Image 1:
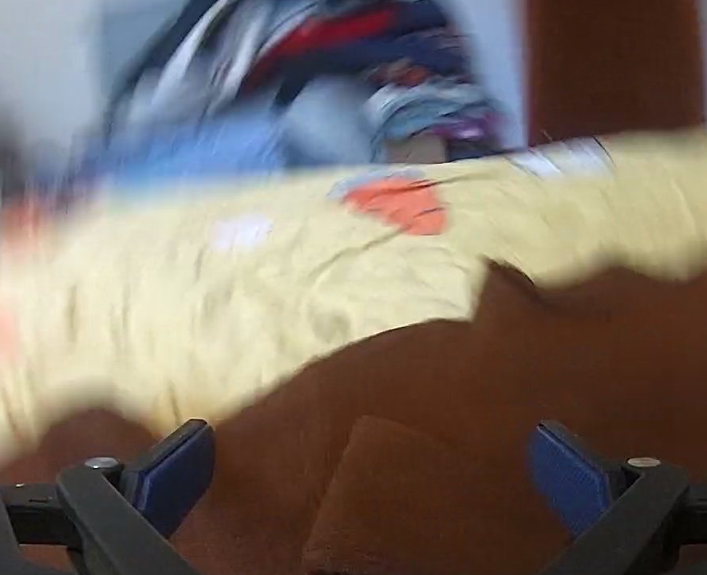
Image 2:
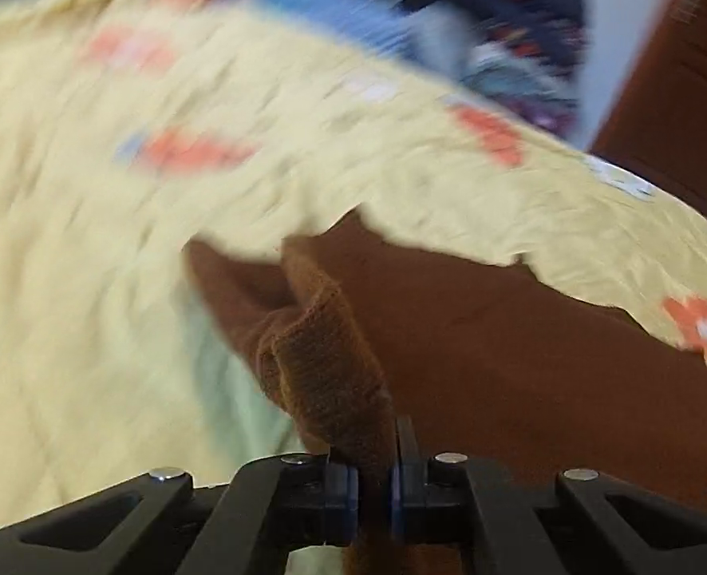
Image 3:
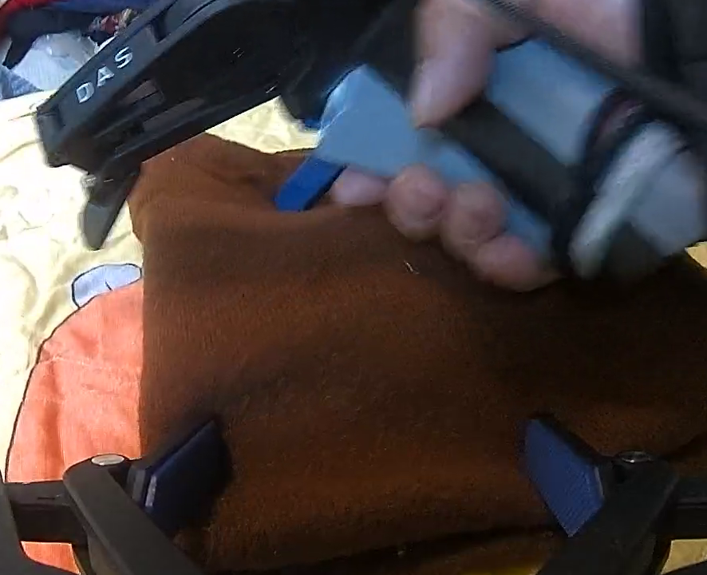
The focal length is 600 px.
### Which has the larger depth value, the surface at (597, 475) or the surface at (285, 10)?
Of the surface at (597, 475) and the surface at (285, 10), the one with the larger depth is the surface at (285, 10).

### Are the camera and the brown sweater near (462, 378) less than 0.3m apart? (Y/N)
Y

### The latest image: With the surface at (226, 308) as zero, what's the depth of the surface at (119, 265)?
Seen from the camera, the surface at (119, 265) lies further off than the surface at (226, 308) by about 0.101m.

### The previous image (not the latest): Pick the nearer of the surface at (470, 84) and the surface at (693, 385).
Between the surface at (693, 385) and the surface at (470, 84), the nearer to the camera turns out to be the surface at (693, 385).

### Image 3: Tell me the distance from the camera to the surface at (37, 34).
The distance between the lens and the surface at (37, 34) is 1.594m.

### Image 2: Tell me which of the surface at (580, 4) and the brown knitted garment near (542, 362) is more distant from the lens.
As for the surface at (580, 4) and the brown knitted garment near (542, 362), the farther away is the surface at (580, 4).

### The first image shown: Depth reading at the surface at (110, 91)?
By my estimate, the surface at (110, 91) is 2.311m from the camera.

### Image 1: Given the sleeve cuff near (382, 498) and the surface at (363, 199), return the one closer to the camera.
Of the sleeve cuff near (382, 498) and the surface at (363, 199), the camera is closer to the sleeve cuff near (382, 498).

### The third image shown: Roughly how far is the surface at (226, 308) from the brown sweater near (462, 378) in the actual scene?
The actual distance between the surface at (226, 308) and the brown sweater near (462, 378) is close to 0.065m.

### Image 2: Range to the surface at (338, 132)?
The z-distance from the camera to the surface at (338, 132) is 0.492m.

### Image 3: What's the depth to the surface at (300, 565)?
Seen from the camera, the surface at (300, 565) lies at a depth of 0.127m.

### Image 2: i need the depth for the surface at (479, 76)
The depth of the surface at (479, 76) is 1.934m.

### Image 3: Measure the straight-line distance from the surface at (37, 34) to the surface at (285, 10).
A string stretched from the surface at (37, 34) to the surface at (285, 10) would measure 1.890m.

